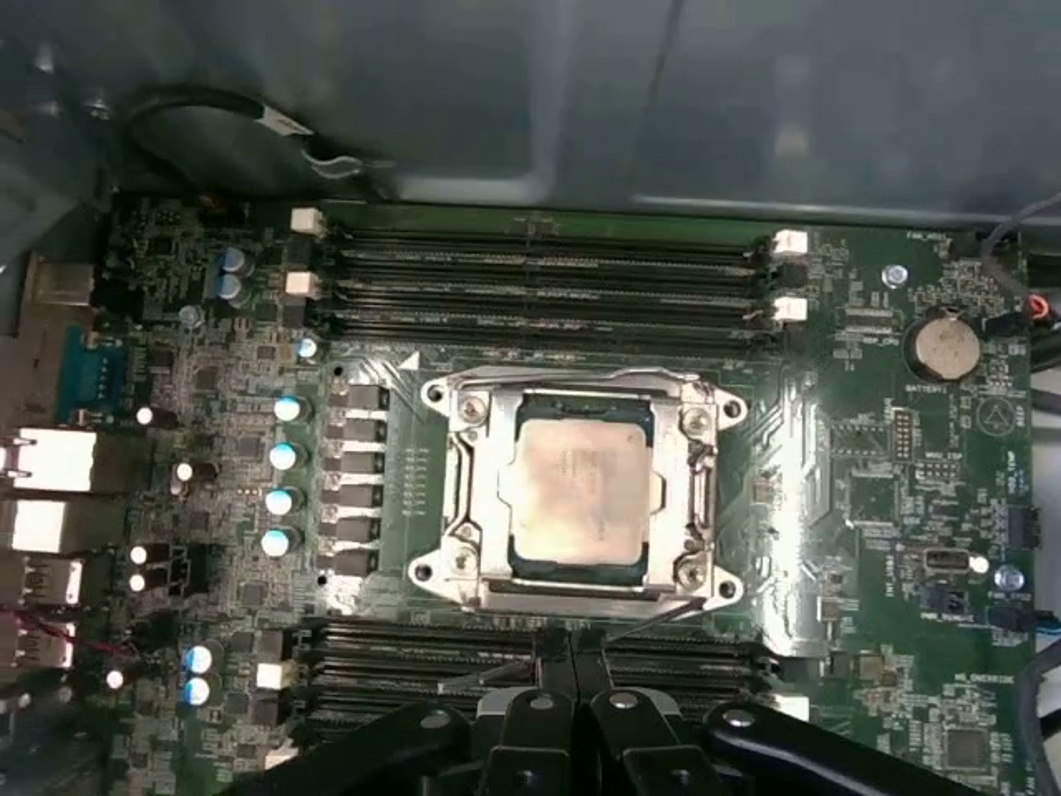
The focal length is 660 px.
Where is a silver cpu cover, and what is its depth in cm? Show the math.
Pixel: (581, 513)
Edges: (447, 487), (714, 495)
Span in the image = sqrt((714 - 447)**2 + (495 - 487)**2) = 267 px
Real span ~ 8.2 cm
Depth = focal length * real span / span in the image = 660 * 8.2 / 267 = 20.3 cm
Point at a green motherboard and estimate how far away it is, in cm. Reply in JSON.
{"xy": [874, 531], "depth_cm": 20.4}
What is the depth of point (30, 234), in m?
0.164
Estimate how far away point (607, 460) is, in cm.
19.9
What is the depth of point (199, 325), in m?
0.212
